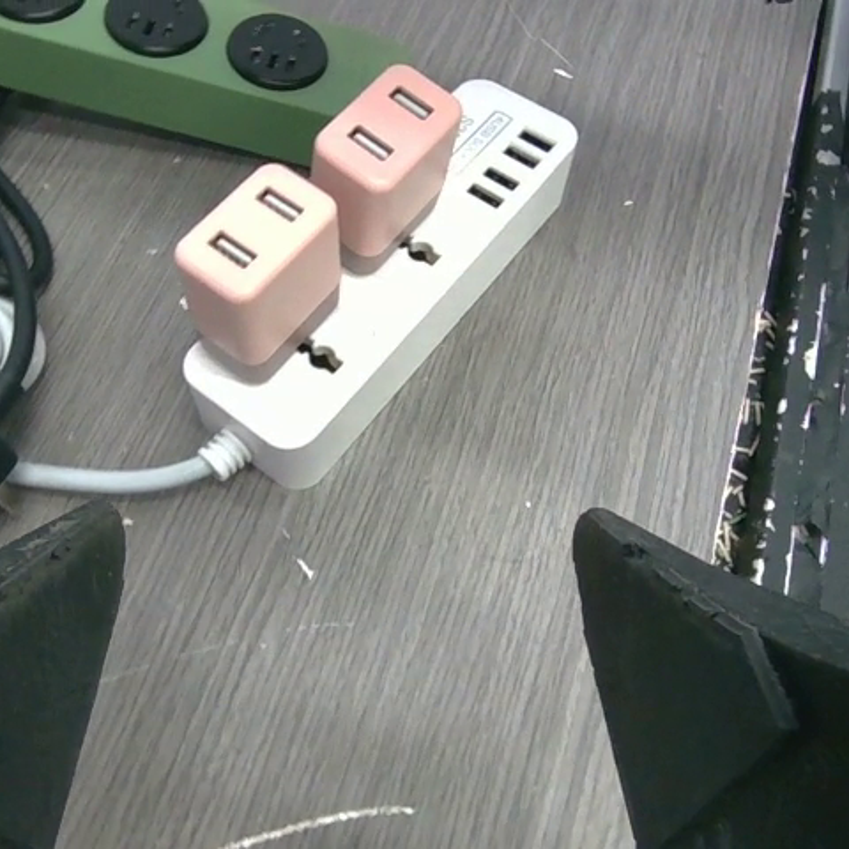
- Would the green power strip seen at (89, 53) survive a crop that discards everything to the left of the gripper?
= no
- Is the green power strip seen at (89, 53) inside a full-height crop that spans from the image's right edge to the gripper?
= no
